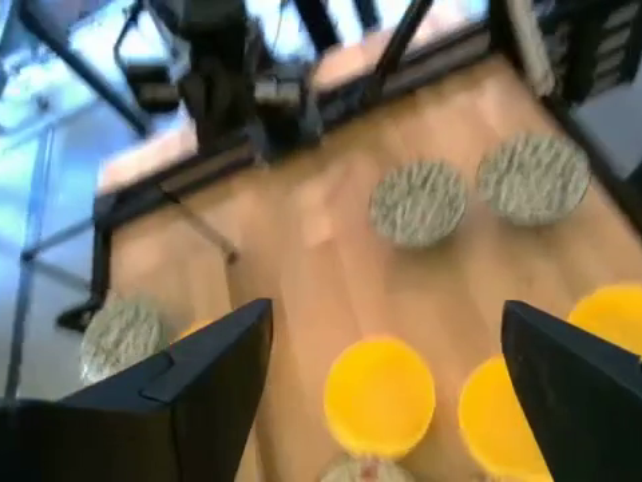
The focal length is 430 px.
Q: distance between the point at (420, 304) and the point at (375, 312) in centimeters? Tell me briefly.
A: Straight line: 5.7 cm.
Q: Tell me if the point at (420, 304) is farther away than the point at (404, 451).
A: Yes.
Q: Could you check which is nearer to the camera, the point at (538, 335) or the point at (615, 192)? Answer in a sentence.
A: The point at (538, 335) is nearer the lens.
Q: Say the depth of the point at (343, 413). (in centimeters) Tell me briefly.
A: Roughly 47.3 cm.
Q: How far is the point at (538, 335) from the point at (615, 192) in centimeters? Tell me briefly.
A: approx 51.9 cm
